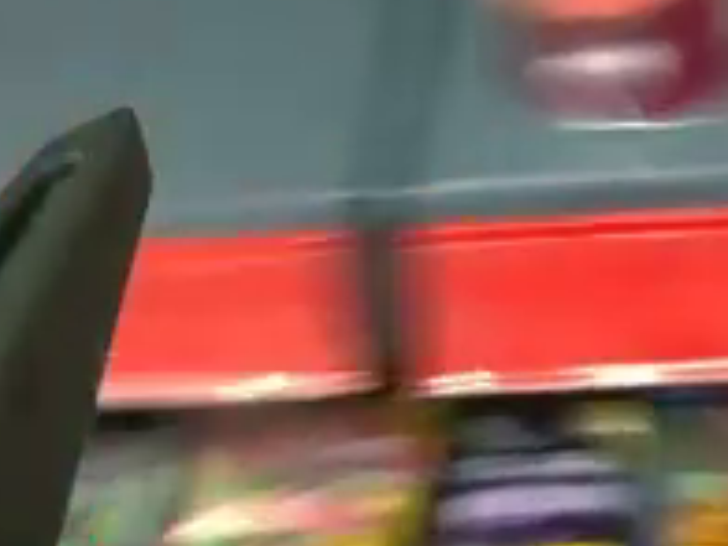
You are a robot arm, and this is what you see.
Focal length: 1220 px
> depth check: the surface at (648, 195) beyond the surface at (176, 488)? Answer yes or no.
No
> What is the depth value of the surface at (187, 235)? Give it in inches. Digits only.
11.7
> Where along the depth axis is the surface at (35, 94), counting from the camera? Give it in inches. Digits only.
13.9
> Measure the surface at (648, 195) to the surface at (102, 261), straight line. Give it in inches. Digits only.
6.8
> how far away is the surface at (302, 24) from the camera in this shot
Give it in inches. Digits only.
13.8
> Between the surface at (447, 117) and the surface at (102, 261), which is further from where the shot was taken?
surface at (447, 117)
